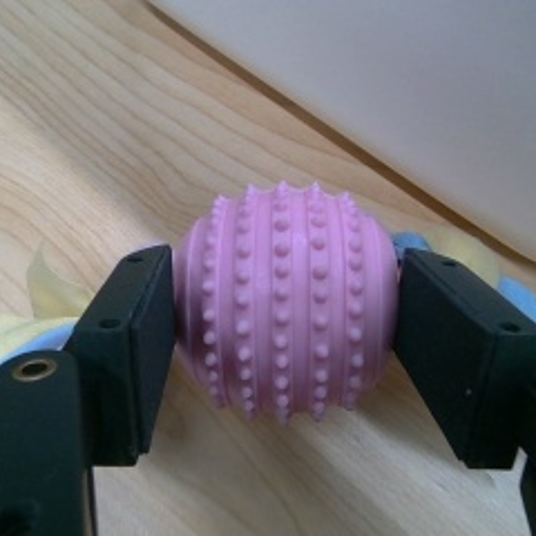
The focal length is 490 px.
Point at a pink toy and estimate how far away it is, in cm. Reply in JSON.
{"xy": [284, 260], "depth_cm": 9.3}
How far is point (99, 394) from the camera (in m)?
0.07
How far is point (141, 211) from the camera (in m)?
0.17
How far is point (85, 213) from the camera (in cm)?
17.3
